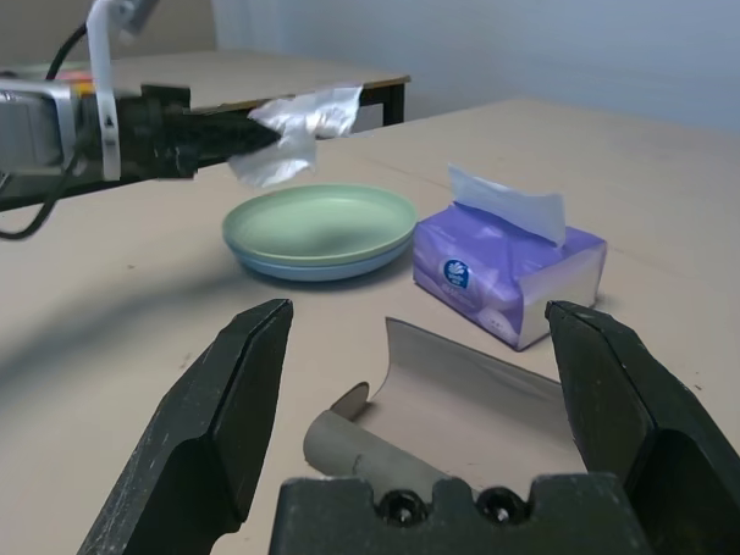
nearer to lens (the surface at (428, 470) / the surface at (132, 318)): The surface at (428, 470)
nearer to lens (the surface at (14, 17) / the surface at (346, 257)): The surface at (346, 257)
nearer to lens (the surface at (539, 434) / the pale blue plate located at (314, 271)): The surface at (539, 434)
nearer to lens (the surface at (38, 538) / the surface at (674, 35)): The surface at (38, 538)
